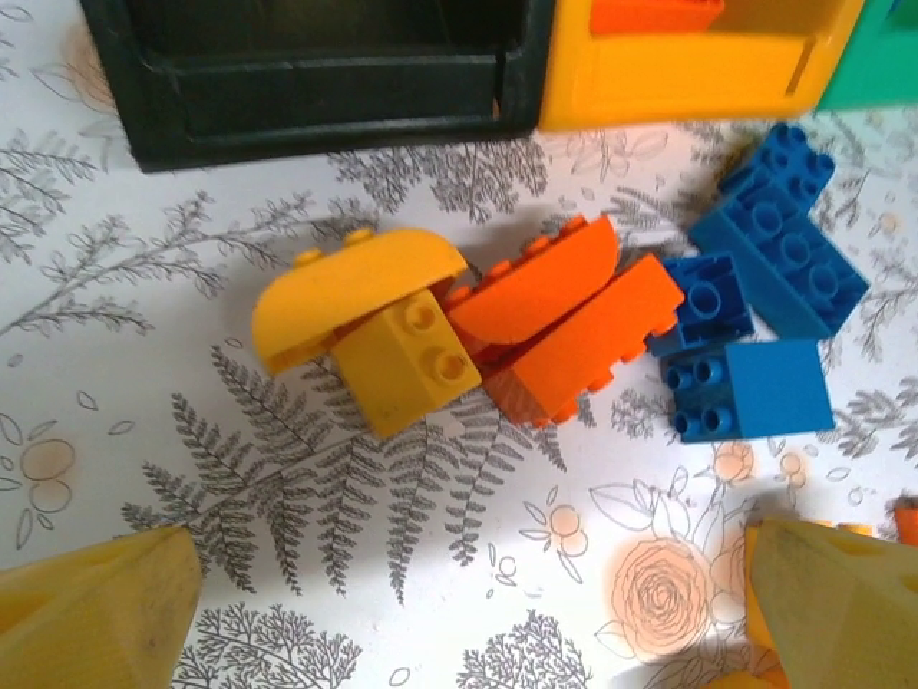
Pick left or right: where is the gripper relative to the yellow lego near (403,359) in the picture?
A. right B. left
A. right
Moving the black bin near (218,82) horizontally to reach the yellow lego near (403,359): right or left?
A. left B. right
B. right
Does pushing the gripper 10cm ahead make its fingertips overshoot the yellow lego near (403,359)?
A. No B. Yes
B. Yes
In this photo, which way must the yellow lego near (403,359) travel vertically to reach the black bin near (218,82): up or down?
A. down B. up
B. up
